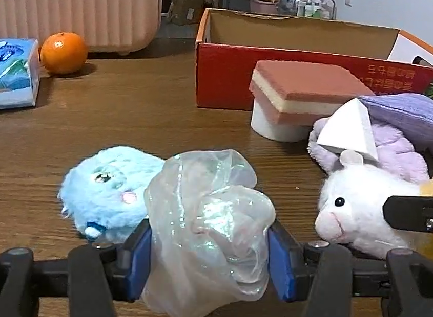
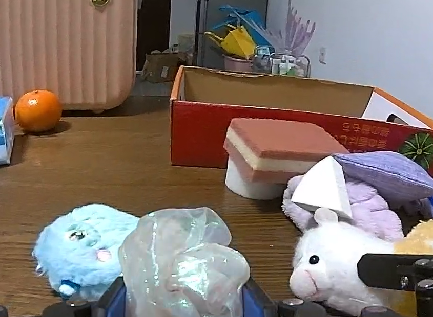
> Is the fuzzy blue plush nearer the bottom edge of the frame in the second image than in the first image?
yes
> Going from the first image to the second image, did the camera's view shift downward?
no
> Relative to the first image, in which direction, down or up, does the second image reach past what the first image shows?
up
